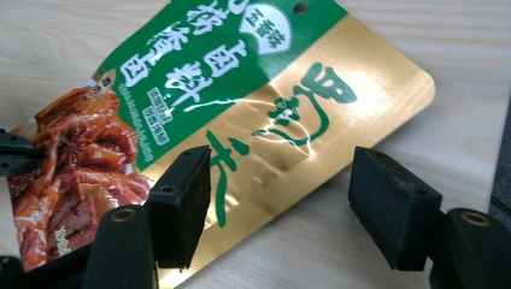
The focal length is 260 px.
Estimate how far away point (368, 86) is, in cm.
11.9
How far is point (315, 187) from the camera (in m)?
0.116
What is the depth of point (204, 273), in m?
0.125
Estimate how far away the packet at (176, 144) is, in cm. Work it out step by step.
Actual size ≈ 20.2 cm
Edge pixels: (49, 239), (350, 15)
Size in the image = √((350 − 49)² + (239 − 15)²) = 375 px
Distance = focal length × actual size / size in the image = 260 × 20.2 / 375 = 14.0 cm
